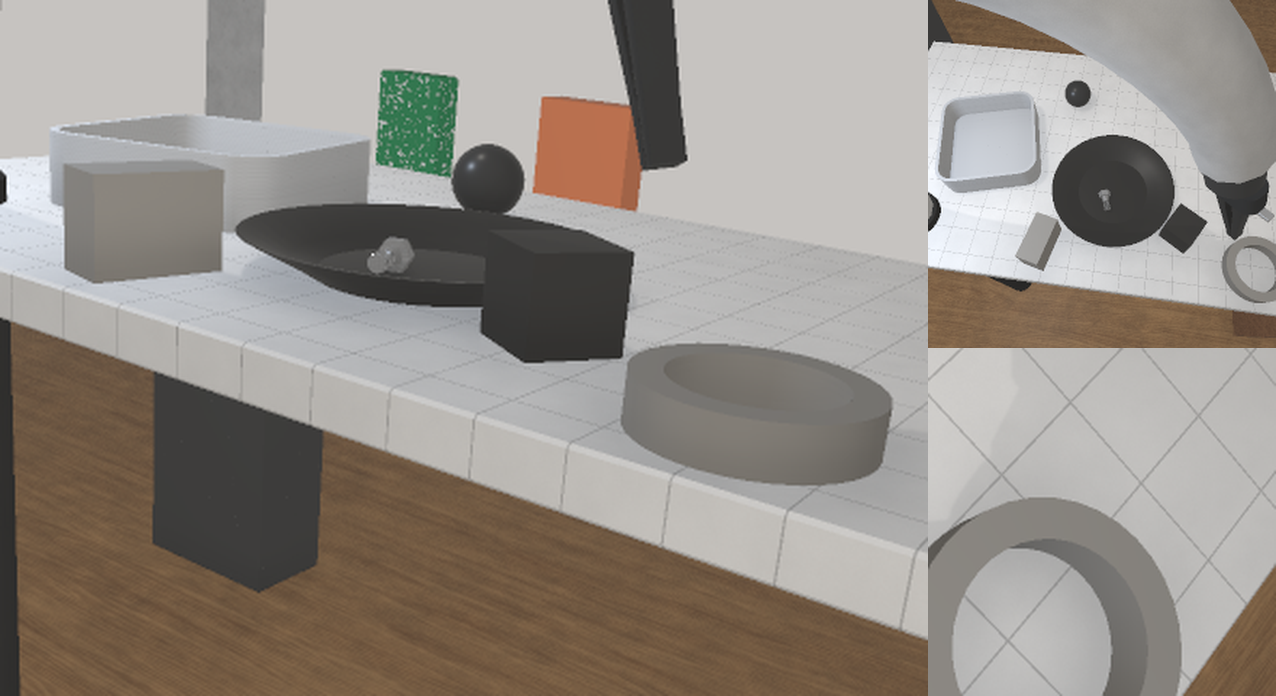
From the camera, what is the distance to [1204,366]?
1.100 ft

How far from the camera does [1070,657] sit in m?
0.276

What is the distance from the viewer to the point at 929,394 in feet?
0.862

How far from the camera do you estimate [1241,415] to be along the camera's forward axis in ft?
1.122
